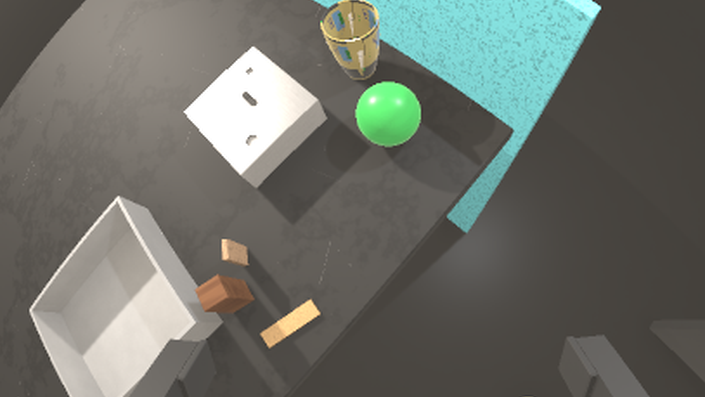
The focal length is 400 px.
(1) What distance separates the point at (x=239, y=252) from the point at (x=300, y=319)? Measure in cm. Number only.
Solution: 9.4
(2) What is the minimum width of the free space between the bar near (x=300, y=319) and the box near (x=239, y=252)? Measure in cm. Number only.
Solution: 6.9
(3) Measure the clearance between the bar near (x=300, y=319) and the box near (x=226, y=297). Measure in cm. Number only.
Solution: 3.4
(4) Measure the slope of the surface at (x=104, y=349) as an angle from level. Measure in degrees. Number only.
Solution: 0
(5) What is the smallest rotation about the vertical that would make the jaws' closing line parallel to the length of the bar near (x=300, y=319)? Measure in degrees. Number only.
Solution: 34
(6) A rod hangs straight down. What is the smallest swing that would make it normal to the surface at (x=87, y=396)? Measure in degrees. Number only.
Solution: 90
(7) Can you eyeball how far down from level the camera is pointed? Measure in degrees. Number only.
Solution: 72
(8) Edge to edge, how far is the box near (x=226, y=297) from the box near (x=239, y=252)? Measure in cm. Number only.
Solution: 1.5
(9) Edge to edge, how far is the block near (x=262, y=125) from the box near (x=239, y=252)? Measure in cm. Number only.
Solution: 6.6
